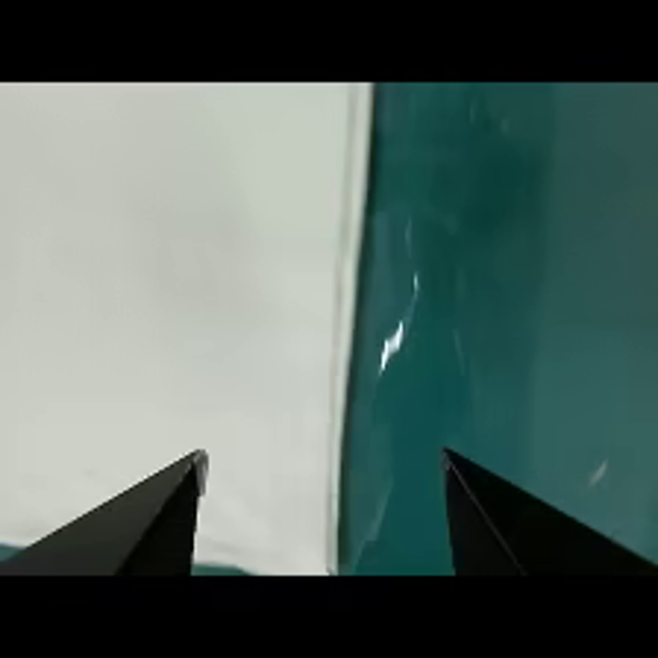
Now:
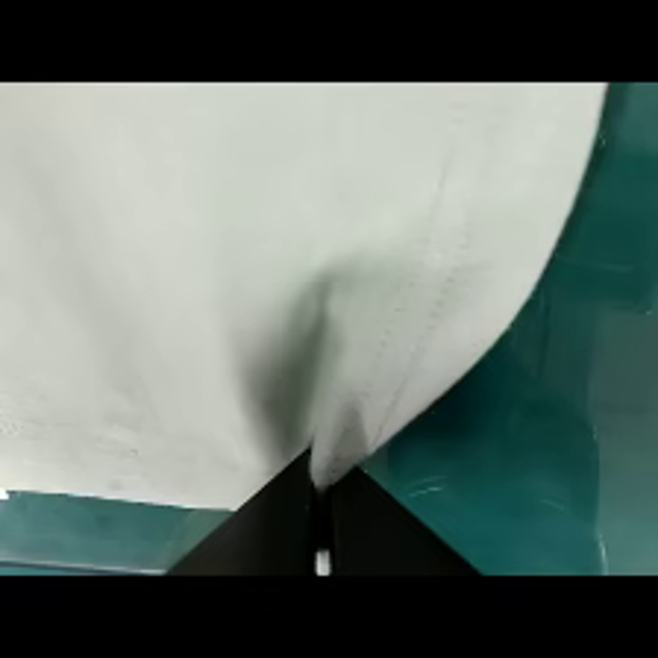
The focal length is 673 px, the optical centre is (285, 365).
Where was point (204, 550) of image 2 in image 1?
on the gripper
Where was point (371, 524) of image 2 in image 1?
on the gripper
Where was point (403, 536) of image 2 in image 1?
on the gripper
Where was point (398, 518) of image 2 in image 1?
on the gripper
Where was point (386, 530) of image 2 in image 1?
on the gripper
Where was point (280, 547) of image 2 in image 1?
on the gripper
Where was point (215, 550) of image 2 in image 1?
on the gripper
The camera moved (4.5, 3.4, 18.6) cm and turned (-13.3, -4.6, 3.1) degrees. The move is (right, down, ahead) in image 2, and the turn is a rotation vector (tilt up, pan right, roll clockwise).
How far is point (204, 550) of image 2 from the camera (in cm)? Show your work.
Match in image 1: it moves with the camera, so can't triangulate
Estimated depth ~ 11.2 cm
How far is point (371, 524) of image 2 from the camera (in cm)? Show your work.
Match in image 1: it moves with the camera, so can't triangulate
Estimated depth ~ 12.1 cm
